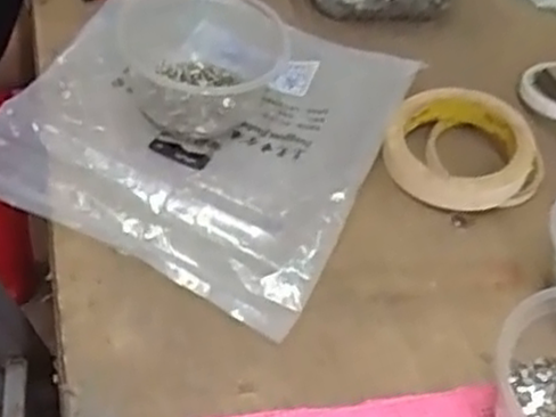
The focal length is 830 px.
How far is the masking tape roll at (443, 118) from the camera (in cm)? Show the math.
Opposite edges: (382, 157), (541, 157)
Actual span: about 11.1 cm
Span in pixels = 541 - 382 = 159 px
Distance from the camera = focal length * actual span / span in pixels = 830 * 11.1 / 159 = 57.9 cm
